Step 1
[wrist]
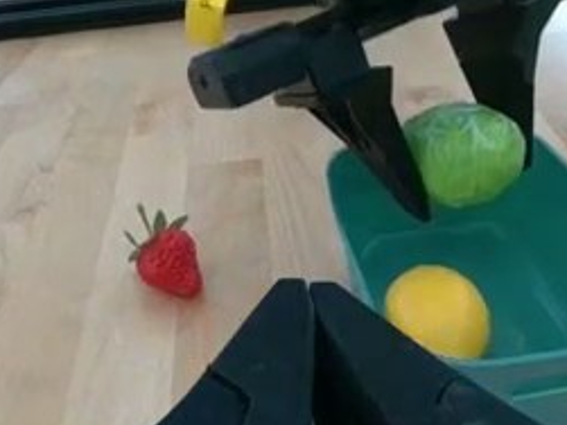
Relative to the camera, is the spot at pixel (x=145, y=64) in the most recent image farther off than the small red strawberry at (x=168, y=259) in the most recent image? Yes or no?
yes
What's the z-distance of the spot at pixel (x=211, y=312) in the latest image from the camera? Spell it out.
fourteen inches
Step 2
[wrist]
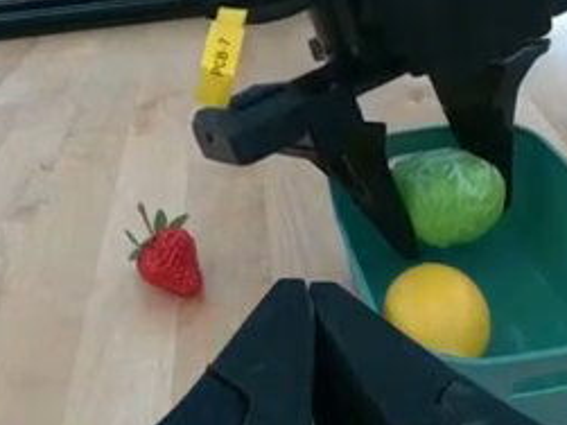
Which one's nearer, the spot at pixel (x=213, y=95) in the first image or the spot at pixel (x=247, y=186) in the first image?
the spot at pixel (x=213, y=95) in the first image
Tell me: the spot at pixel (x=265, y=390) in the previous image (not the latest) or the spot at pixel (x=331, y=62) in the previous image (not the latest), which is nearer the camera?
the spot at pixel (x=265, y=390) in the previous image (not the latest)
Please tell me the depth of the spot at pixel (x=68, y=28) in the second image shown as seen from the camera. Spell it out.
twenty-eight inches
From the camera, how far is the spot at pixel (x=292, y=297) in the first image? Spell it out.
four inches
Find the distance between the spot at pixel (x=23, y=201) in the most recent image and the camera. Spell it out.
eighteen inches
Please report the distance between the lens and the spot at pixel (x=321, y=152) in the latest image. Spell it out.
eleven inches
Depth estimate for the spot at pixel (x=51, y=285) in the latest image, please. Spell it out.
fifteen inches
